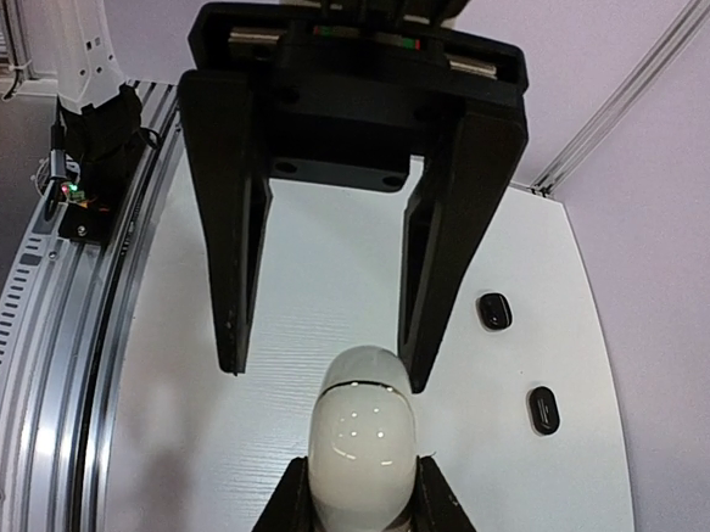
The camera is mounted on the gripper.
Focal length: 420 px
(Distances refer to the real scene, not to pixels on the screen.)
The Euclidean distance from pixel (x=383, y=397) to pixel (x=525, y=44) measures 0.648 meters.
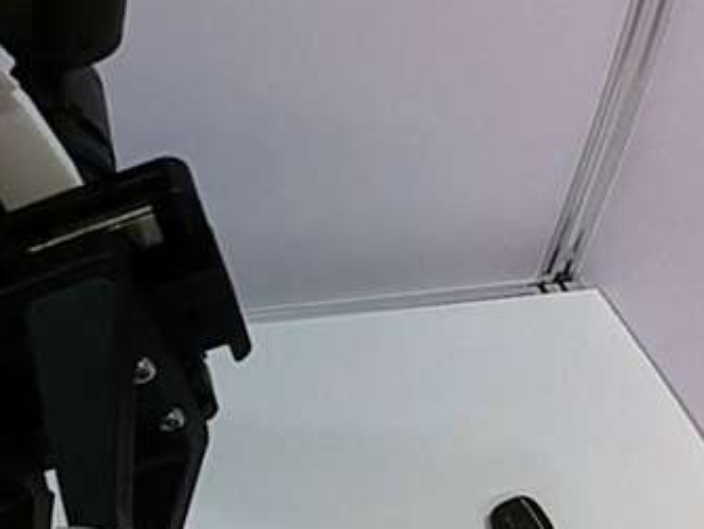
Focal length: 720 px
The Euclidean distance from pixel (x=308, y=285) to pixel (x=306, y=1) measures 0.313 meters.
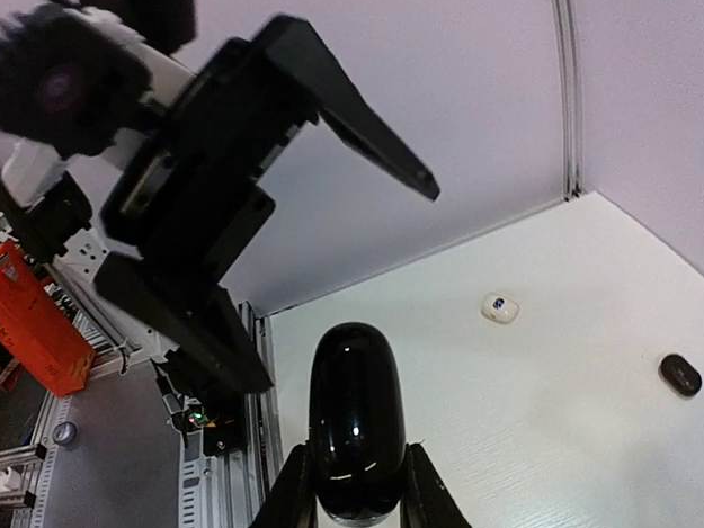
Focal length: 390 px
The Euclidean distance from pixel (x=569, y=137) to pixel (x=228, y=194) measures 0.741 meters.
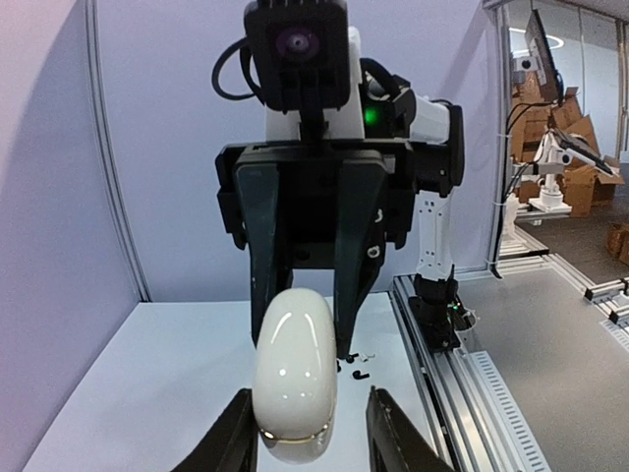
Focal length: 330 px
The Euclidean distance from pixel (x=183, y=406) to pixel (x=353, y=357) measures 0.341 meters.
